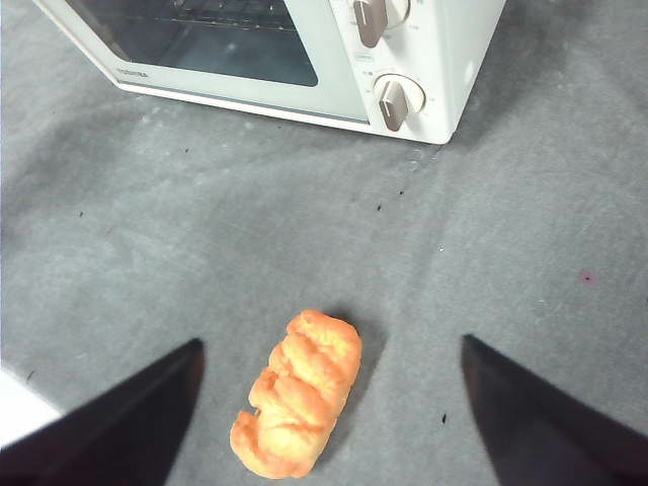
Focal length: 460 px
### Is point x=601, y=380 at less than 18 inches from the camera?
Yes.

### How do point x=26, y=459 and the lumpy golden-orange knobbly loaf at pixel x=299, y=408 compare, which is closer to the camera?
Looks like point x=26, y=459.

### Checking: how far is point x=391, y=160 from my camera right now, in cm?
Somewhere near 38.6 centimeters.

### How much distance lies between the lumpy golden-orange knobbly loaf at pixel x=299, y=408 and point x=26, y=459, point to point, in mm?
The distance is about 228 millimeters.

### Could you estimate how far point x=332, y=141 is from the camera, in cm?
Estimated at 41.2 centimeters.

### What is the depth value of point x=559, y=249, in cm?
Close to 31.7 centimeters.

